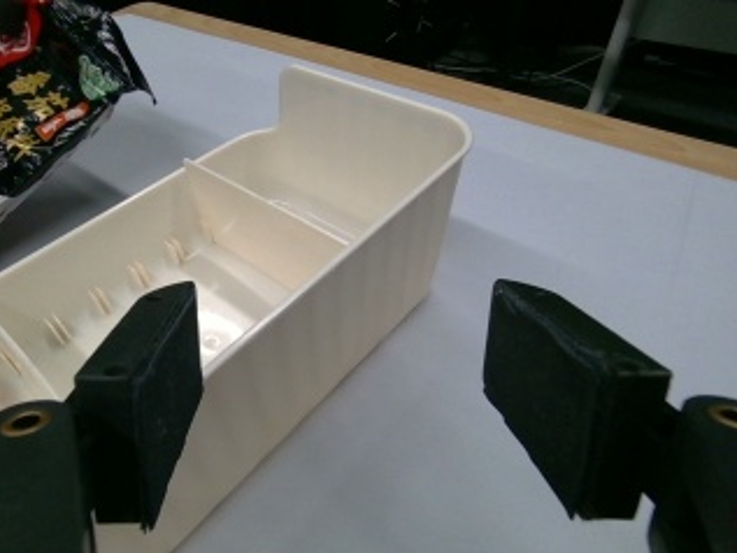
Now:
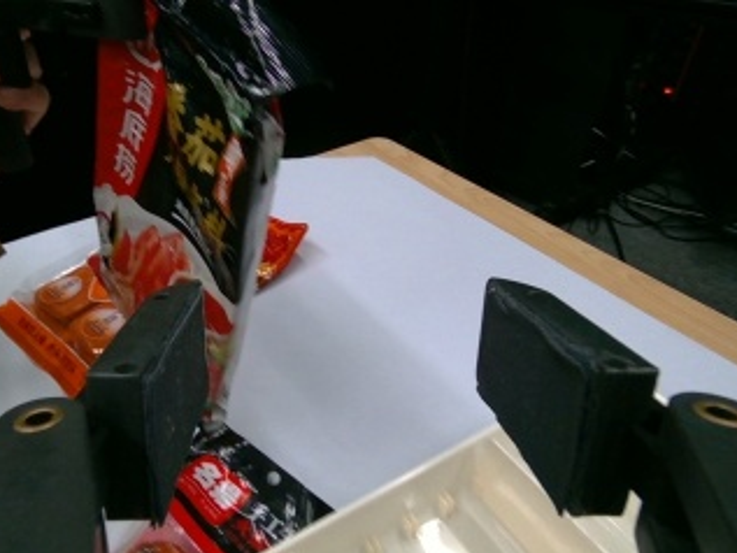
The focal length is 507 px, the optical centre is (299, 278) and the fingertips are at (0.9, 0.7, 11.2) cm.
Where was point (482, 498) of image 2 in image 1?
[215, 240]
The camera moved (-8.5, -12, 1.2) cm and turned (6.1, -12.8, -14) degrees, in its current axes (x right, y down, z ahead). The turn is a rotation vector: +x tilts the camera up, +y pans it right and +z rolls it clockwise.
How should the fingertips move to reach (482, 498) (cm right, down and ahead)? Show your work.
In image 1: (215, 240)
Lens distortion: small
Without the rotation = (215, 240) rotated by (-6.1, 12.8, 14) degrees = (333, 289)
Disparity in y = 289 − 498 = -209 px
Pixels from centre = 289 − 278 = 11 px
Depth = (focal length × move down − pixels from centre × move ahead) / disparity = (507 × (-12) − 11 × 1.2) / (-209) = (-6084 − 13.2) / (-209) = -6097.2 / (-209) = 29.2 cm
Right of the camera = (x − centre x) × depth / focal length = (482 − 299) × 29.2 / 507 = 10.5 cm
Down from the camera = (y − centre y) × depth / focal length = (498 − 278) × 29.2 / 507 = 12.7 cm
From the fingertips = (right, down, depth) − fingertips = (10.5, 12.7, 29.2) − (0.9, 0.7, 11.2) = (9.6, 12.0, 18.0) cm
Would closing now pinch that exact spot? no
